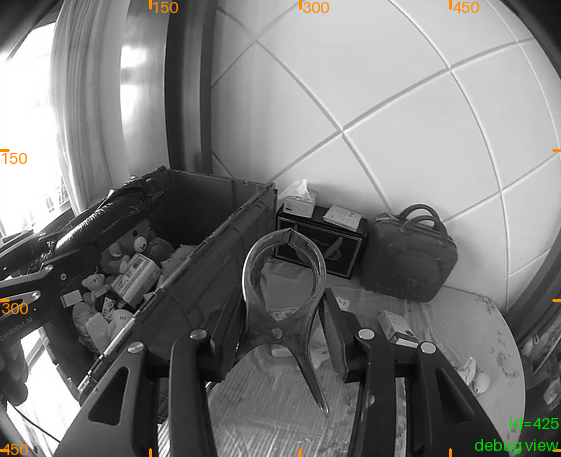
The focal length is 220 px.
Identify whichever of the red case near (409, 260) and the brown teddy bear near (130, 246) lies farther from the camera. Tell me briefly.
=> Probably the red case.
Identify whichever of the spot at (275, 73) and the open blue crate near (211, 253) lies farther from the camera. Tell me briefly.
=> The spot at (275, 73) is the farther one.
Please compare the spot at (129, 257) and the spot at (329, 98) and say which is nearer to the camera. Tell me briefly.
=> Looks like the spot at (129, 257).
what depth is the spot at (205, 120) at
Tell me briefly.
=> It's 60.1 cm away.
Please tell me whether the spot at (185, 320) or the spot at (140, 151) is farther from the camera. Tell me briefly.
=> That's the spot at (140, 151).
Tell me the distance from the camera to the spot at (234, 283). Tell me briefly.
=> I'd say 39.3 cm.
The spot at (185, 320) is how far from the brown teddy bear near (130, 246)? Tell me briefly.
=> It comes to 31.5 cm.
